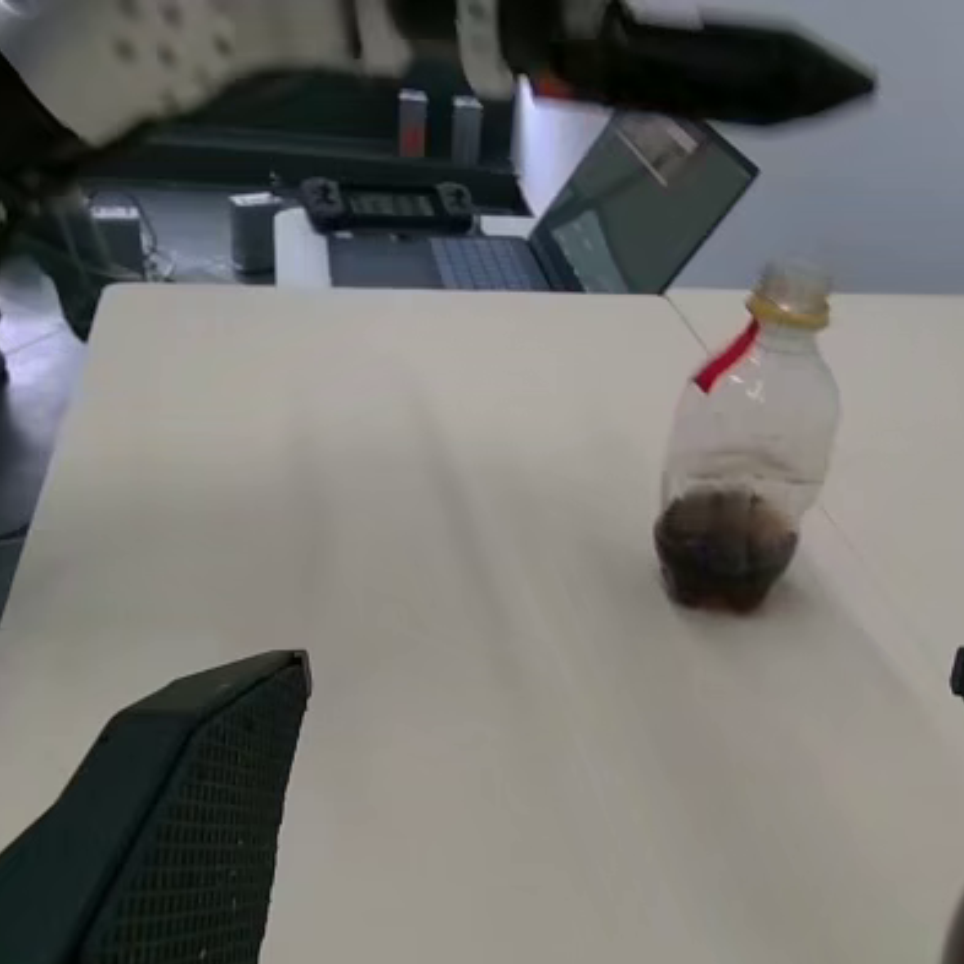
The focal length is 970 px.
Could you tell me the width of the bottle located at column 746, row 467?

2.6 in

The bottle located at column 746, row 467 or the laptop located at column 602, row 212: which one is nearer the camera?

the bottle

